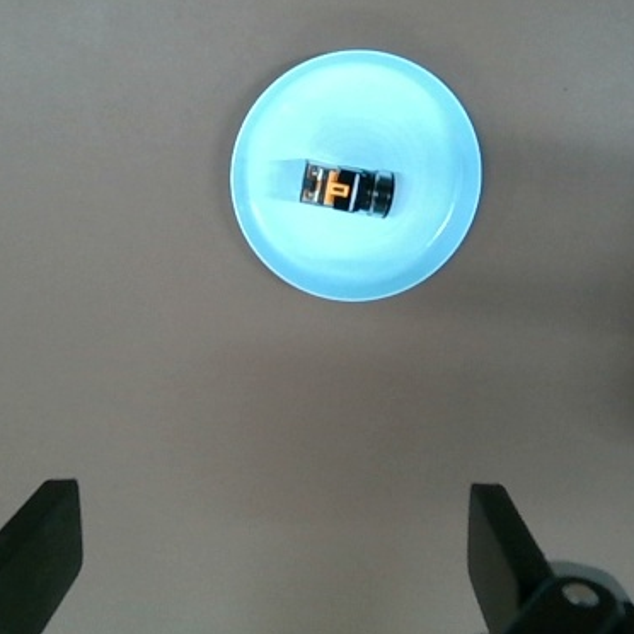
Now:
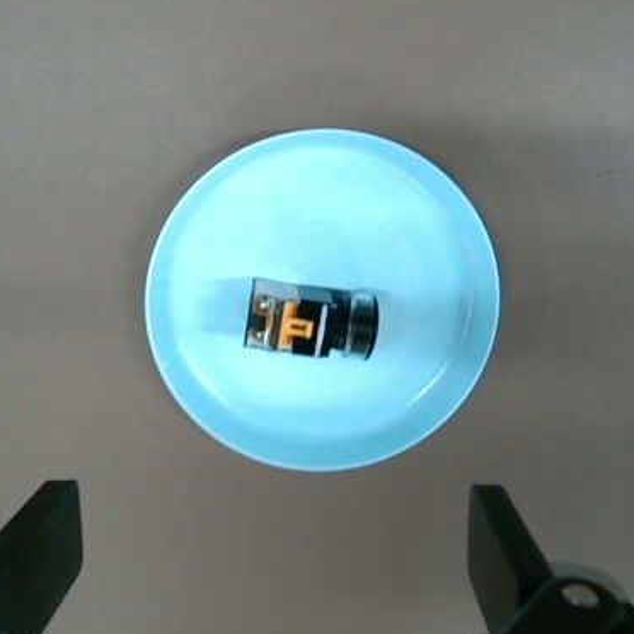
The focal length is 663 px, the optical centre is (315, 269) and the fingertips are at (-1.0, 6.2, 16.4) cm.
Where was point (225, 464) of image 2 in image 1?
[282, 299]
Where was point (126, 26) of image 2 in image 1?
out of view
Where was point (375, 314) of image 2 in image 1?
[392, 185]
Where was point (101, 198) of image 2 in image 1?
[200, 99]
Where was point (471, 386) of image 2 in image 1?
[457, 244]
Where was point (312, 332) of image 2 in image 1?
[348, 193]
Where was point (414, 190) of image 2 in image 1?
[424, 98]
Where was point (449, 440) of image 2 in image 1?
[441, 288]
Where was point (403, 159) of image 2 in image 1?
[417, 74]
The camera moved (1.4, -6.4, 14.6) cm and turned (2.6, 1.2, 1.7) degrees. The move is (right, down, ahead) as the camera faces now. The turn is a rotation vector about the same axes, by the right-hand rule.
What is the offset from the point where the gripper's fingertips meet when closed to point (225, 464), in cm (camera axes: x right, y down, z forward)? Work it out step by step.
In image 1: (282, 299)
Lens distortion: small
Without the rotation = (282, 299) rotated by (-2.6, -1.2, -1.7) degrees = (269, 330)
Disparity in y = 330 - 464 = -134 px
Pixels from centre = 330 - 269 = 61 px
Depth = (focal length · move down - pixels from centre · move ahead) / disparity = (663 · (-6.4) - 61 · 14.6) / (-134) = (-4243.2 - 890.6) / (-134) = -5133.8 / (-134) = 38.3 cm
Right of the camera = (x - centre x) · depth / focal length = (225 - 315) · 38.3 / 663 = -5.2 cm
Down from the camera = (y - centre y) · depth / focal length = (464 - 269) · 38.3 / 663 = 11.3 cm
Offset = (right, down, depth) - fingertips = (-5.2, 11.3, 38.3) - (-1.0, 6.2, 16.4) = (-4.2, 5.1, 21.9) cm
Would the fingertips close on that exact spot? no
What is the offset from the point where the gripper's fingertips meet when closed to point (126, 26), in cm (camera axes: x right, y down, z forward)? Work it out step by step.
In image 1: out of view, so can't triangulate
Depth ≈ 32.9 cm
Right of the camera = (x - centre x) · depth / focal length = (126 - 315) · 32.9 / 663 = -9.4 cm
Down from the camera = (y - centre y) · depth / focal length = (26 - 269) · 32.9 / 663 = -12.1 cm
Offset = (right, down, depth) - fingertips = (-9.4, -12.1, 32.9) - (-1.0, 6.2, 16.4) = (-8.4, -18.3, 16.5) cm
Would the fingertips close on that exact spot? no
